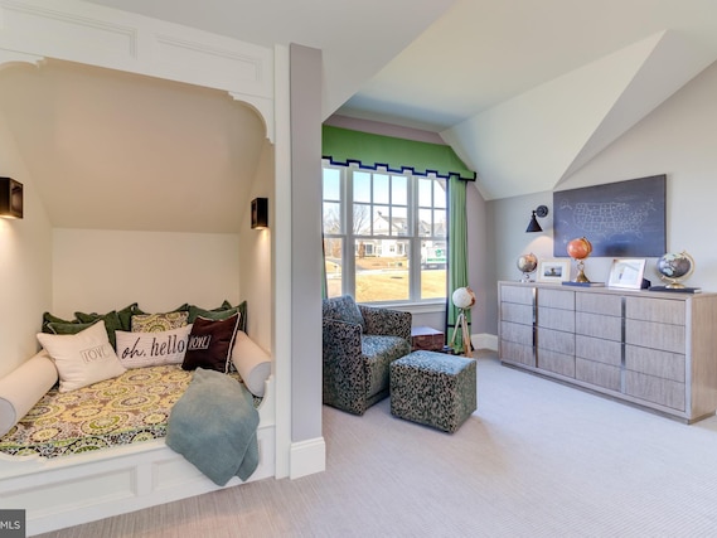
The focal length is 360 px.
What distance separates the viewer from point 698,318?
2765 millimetres

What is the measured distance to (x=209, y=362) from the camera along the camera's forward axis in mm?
2437

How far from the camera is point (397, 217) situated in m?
4.38

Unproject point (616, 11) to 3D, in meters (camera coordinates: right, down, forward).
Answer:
(1.64, -1.64, 2.39)

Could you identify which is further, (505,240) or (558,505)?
(505,240)

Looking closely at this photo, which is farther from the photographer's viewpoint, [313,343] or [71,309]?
[71,309]

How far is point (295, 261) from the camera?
6.60 feet

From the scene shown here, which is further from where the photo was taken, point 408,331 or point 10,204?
point 408,331

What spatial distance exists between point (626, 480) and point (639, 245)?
2.23 m

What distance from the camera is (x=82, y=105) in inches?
76.2

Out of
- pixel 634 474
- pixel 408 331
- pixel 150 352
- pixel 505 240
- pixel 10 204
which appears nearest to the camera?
pixel 10 204

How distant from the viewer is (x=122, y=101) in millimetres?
1989

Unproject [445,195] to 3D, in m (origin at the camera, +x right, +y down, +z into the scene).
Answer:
(1.10, -0.93, 4.66)

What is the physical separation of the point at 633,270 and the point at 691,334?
76 centimetres

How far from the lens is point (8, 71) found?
1700 millimetres

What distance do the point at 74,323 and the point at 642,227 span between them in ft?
15.5

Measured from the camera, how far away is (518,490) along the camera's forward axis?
1.95m

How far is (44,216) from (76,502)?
1.86 m

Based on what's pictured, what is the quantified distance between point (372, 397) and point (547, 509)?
57.0 inches

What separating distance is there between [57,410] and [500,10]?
3.45 meters

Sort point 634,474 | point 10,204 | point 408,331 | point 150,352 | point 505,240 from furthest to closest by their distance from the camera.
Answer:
point 505,240 → point 408,331 → point 150,352 → point 634,474 → point 10,204

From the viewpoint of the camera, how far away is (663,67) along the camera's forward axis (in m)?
2.90

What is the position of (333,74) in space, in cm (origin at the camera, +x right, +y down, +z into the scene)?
(-16, -119, 221)
